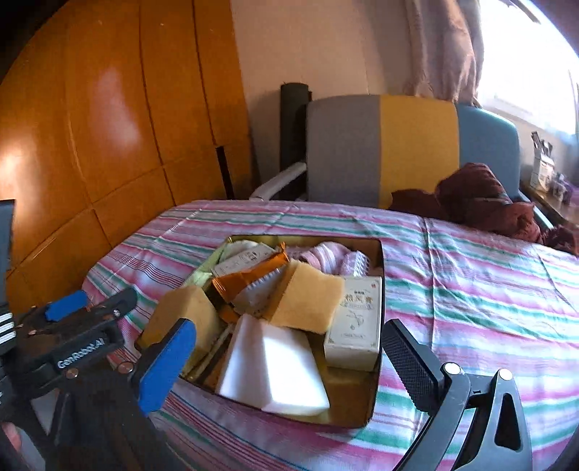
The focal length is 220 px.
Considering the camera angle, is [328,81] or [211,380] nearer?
[211,380]

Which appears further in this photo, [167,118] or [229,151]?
[229,151]

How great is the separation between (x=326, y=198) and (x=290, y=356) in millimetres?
948

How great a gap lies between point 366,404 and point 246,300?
173mm

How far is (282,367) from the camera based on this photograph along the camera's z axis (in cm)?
16.3

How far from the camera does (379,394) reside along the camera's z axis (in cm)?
17.4

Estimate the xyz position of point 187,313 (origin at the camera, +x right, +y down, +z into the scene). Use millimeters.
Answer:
(-104, 61, 206)

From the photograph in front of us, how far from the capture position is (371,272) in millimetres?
282

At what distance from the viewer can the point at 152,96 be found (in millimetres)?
624

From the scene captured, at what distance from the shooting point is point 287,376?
0.156 m

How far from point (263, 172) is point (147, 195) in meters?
0.860

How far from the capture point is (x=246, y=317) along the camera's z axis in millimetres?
218

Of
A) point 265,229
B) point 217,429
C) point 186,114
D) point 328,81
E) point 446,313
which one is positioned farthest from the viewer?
point 328,81

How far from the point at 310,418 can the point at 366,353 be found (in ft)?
0.273

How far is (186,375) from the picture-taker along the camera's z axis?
0.649 ft

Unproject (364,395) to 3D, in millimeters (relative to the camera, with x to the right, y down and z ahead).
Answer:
(75, 141, 179)

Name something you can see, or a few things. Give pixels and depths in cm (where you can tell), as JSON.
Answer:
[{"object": "pink striped cloth", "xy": [326, 253], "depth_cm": 30.2}, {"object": "white foam block", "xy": [275, 366], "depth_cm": 16.0}, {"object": "orange packet", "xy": [250, 275], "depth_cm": 25.5}, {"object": "white carton", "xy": [358, 319], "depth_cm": 19.3}, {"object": "striped tablecloth", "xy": [470, 290], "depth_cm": 25.2}, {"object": "maroon garment", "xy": [478, 199]}]

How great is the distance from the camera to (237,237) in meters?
0.392
